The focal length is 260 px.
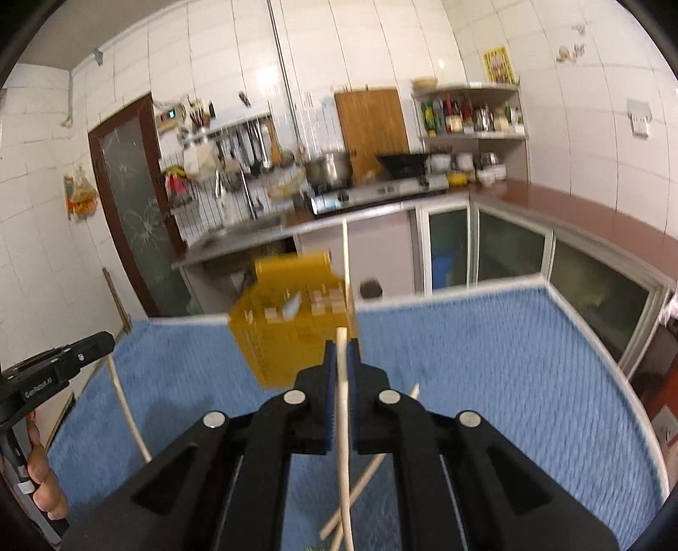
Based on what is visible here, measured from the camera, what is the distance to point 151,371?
0.405 m

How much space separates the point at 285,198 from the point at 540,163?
161.3 cm

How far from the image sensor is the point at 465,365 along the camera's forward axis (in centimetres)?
31.9

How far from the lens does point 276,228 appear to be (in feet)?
3.767

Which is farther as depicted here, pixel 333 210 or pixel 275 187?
pixel 275 187

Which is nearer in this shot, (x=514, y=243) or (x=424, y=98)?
(x=514, y=243)

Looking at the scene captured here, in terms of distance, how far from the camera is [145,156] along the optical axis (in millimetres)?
1257

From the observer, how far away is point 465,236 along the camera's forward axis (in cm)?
127.5

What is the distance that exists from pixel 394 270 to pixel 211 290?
1.008 meters

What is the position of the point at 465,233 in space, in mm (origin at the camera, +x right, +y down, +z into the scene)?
(670, -242, 1267)

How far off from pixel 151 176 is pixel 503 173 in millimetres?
2373

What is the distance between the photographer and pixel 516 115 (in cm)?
106.9

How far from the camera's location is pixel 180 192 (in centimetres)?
136.5

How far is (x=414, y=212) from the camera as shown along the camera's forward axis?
1173mm

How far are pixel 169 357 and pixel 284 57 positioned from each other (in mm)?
1714

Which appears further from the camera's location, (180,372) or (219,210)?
(219,210)

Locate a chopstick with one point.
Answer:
[345,259]

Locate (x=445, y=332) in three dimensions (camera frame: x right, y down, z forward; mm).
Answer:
(168, 87, 387)
